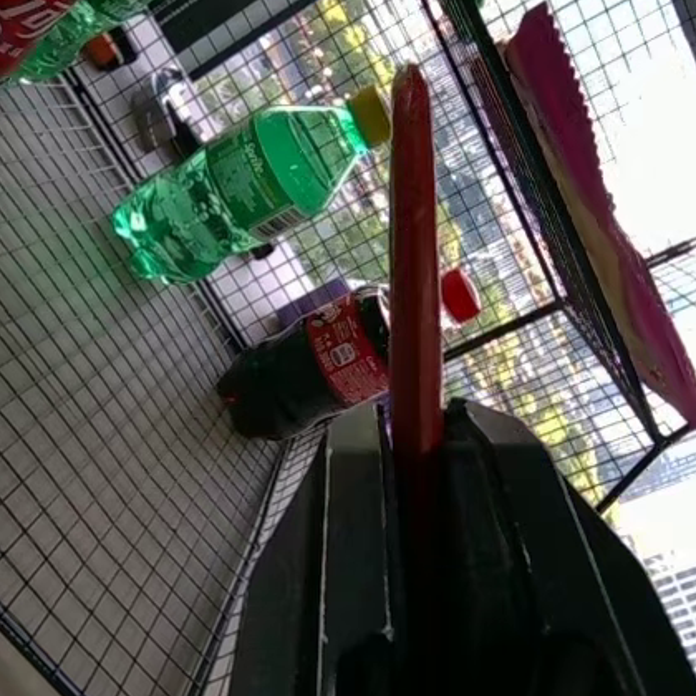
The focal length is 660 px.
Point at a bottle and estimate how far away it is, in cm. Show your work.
Pixel: (261, 179)
Endpoints: (228, 132), (284, 230)
Apparent size = sqrt((284 - 228)**2 + (230 - 132)**2) = 113 px
Physical size ~ 5.8 cm
Depth = focal length * physical size / apparent size = 660 * 5.8 / 113 = 33.9 cm
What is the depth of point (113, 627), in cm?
24.5
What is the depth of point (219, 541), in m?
0.331
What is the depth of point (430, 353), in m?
0.082
